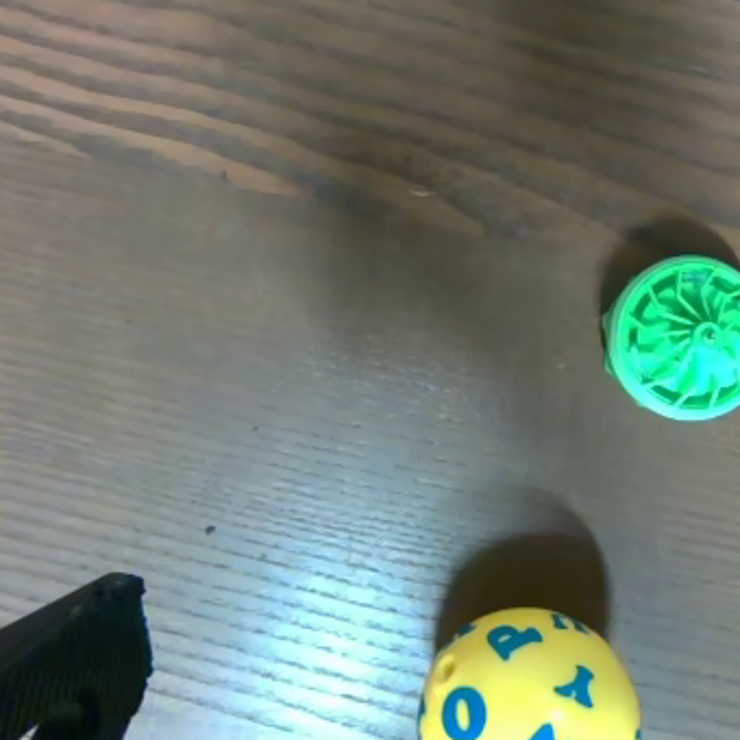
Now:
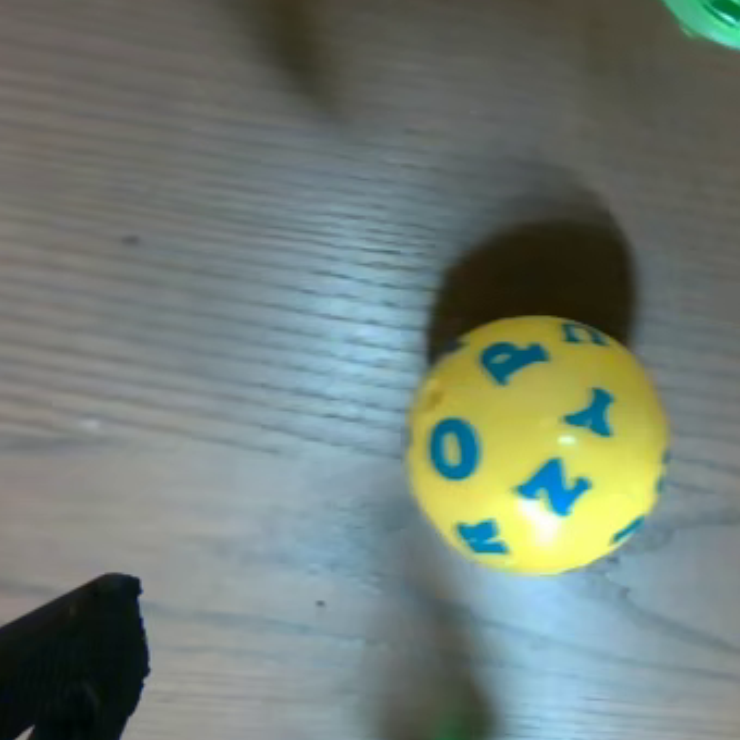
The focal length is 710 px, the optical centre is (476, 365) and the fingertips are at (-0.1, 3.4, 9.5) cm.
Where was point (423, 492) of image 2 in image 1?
out of view
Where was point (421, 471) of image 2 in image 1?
[435, 734]
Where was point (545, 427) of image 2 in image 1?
[539, 696]
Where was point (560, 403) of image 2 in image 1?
[551, 676]
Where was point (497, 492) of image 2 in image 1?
out of view
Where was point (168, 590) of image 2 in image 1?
out of view
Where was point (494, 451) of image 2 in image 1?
[497, 716]
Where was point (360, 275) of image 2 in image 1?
[387, 569]
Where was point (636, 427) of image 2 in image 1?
[613, 702]
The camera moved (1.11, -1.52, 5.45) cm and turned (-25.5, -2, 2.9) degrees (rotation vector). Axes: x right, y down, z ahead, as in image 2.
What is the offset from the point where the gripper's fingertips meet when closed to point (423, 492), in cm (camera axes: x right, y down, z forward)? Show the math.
Match in image 1: out of view, so can't triangulate
Estimated depth ≈ 16.9 cm
Right of the camera = (x - centre x) × depth / focal length = (423 - 476) × 16.9 / 710 = -1.3 cm
Down from the camera = (y - centre y) × depth / focal length = (492 - 365) × 16.9 / 710 = 3.0 cm
From the fingertips = (right, down, depth) - fingertips = (-1.3, 3.0, 16.9) - (-0.1, 3.4, 9.5) = (-1.2, -0.4, 7.4) cm
Would the fingertips close on that exact spot? no
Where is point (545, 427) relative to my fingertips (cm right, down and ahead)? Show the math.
Match in image 1: (539, 696)
Lens distortion: small
Without the rotation = (539, 696) rotated by (25.5, 2, -2.9) degrees = (565, 356)
Parallax in y = 356 - 427 = -71 px
Pixels from centre = 356 - 365 = -9 px
Depth = (focal length × move down - pixels from centre × move ahead) / parallax = (710 × (-1.52) - (-9) × 5.45) / (-71) = (-1079.2 - (-49.05)) / (-71) = -1030.15 / (-71) = 14.5 cm
Right of the camera = (x - centre x) × depth / focal length = (545 - 476) × 14.5 / 710 = 1.4 cm
Down from the camera = (y - centre y) × depth / focal length = (427 - 365) × 14.5 / 710 = 1.3 cm
From the fingertips = (right, down, depth) - fingertips = (1.4, 1.3, 14.5) - (-0.1, 3.4, 9.5) = (1.5, -2.1, 5.0) cm
Would the fingertips close on that exact spot? no
